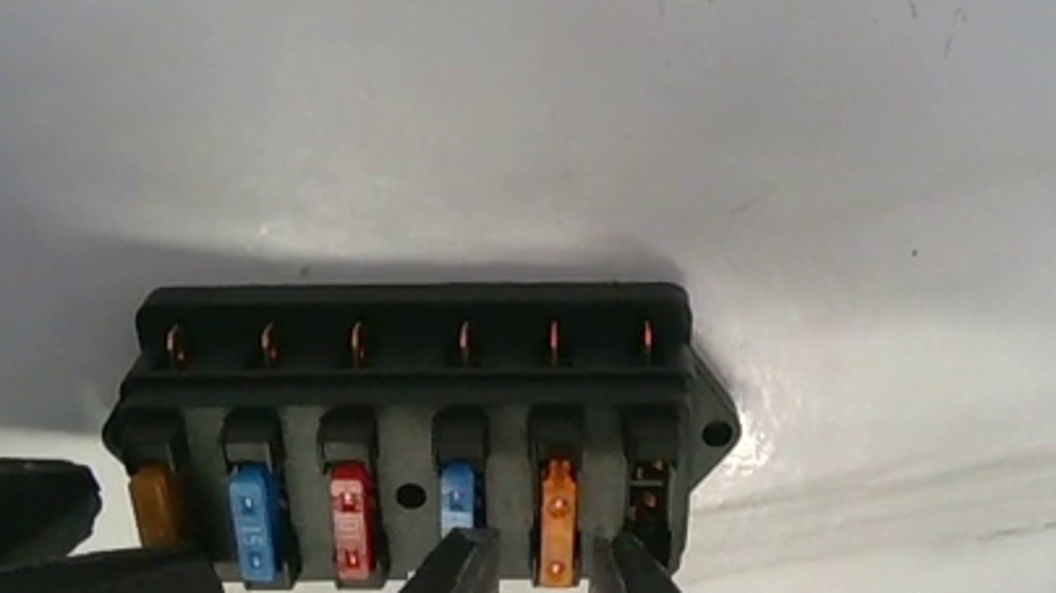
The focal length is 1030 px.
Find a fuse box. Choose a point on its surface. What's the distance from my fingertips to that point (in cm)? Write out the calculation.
Where the fingertips would meet: at (522, 554), depth ≈ 14.9 cm
Fuse box: at (301, 429), depth ≈ 16.1 cm
Ahead = object depth − fingertip depth = 16.1 − 14.9 = 1.2 cm
Right of the fingertips ≈ -3.5 cm
Down from the fingertips ≈ -1.8 cm
Distance = √(ahead² + right² + down²) = √(1.2² + (-3.5)² + (-1.8)²) = 4.1 cm
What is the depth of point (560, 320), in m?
0.168
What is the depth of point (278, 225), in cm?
17.4
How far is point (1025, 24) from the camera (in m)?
0.157
